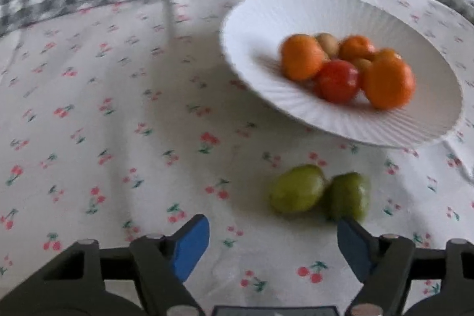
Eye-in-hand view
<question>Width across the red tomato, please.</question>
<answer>roughly 3.4cm</answer>
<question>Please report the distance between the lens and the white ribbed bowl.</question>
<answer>roughly 22.3cm</answer>
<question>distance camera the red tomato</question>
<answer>roughly 23.1cm</answer>
